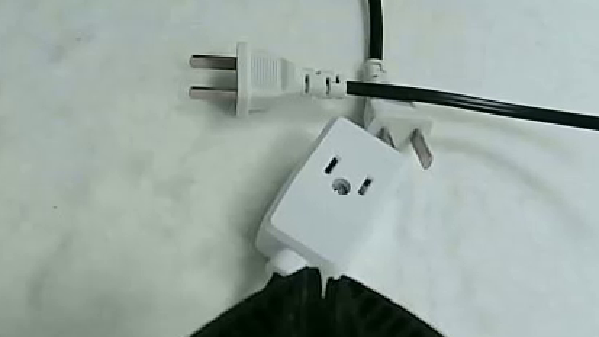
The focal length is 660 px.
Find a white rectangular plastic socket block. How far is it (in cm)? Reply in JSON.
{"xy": [334, 195], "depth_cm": 22.0}
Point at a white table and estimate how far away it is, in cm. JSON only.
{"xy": [58, 224], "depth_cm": 20.9}
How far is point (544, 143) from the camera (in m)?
0.28
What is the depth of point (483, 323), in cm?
23.0
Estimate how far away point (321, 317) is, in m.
0.13
